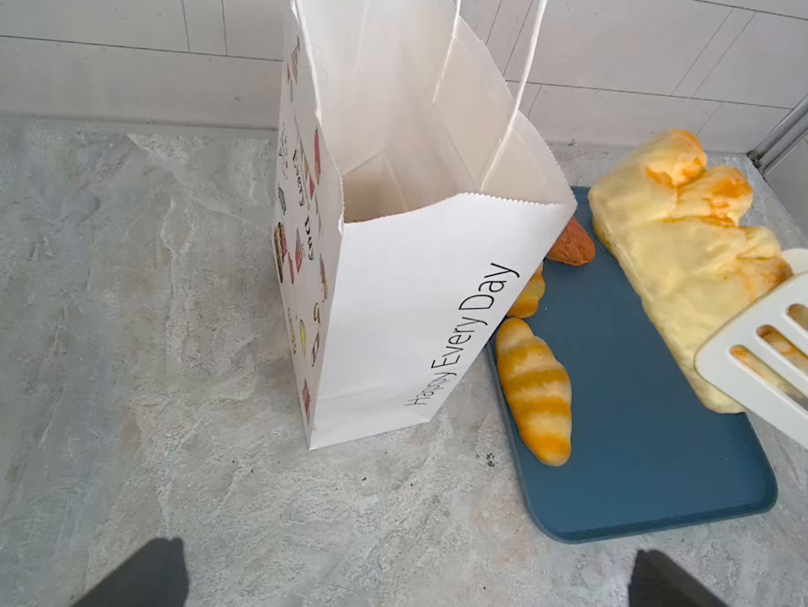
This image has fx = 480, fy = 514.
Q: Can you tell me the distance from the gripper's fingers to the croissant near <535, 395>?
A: The fingertips are 366 mm from the croissant near <535, 395>.
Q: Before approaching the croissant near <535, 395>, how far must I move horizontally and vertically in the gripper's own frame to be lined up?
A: The alignment correction needed for the croissant near <535, 395> in the end effector's frame is 117 mm right and 195 mm down.
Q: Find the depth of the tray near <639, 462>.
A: I'd estimate 464 mm.
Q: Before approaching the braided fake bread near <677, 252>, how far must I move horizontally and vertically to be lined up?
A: Go 101 mm right and 16 mm up.
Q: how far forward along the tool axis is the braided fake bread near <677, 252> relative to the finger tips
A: Around 103 mm forward.
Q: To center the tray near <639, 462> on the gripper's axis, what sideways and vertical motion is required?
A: To center the tray near <639, 462> on the tool axis, the gripper moves 224 mm right and 264 mm down.
